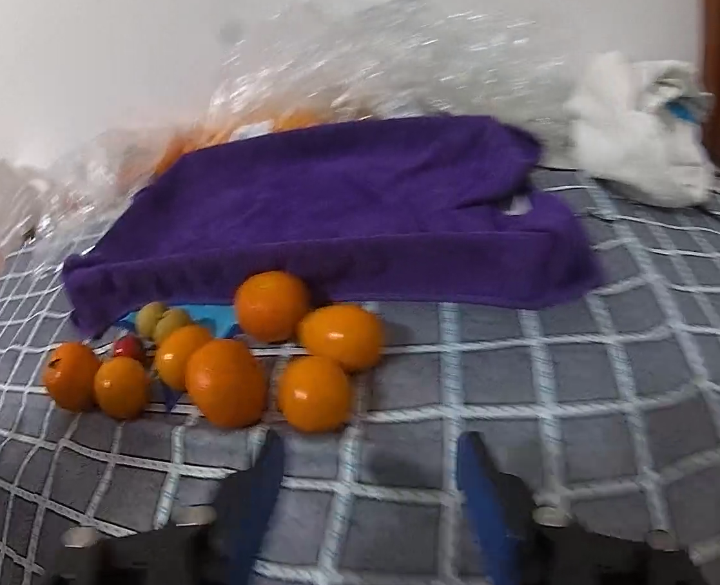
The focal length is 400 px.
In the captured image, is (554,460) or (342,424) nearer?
(554,460)

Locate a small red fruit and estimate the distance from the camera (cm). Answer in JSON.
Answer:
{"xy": [131, 346], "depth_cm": 20.6}

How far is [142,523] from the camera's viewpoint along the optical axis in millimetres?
138

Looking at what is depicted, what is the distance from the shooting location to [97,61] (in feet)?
1.450

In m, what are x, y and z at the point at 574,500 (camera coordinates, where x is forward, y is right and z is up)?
(0.120, 0.082, -0.077)

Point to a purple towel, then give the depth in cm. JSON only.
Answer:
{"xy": [339, 210], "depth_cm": 29.5}

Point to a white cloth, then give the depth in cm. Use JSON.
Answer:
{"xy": [642, 145], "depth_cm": 23.3}

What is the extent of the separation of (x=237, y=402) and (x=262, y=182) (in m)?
0.257

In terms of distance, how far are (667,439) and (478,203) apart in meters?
0.193

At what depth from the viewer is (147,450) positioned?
16.8cm

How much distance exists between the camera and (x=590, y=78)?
29.6cm

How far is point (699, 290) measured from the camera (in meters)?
0.182

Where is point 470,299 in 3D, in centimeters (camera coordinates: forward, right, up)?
(20.8, 5.9, -0.3)

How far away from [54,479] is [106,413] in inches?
2.11

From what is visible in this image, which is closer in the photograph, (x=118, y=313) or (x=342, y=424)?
(x=342, y=424)

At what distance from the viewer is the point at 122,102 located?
494 millimetres

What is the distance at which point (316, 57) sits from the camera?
0.426m

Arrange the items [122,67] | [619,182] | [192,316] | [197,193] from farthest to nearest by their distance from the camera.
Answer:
[122,67] > [197,193] > [619,182] > [192,316]

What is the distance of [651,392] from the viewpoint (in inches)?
5.69

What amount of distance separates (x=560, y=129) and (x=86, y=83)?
683 mm
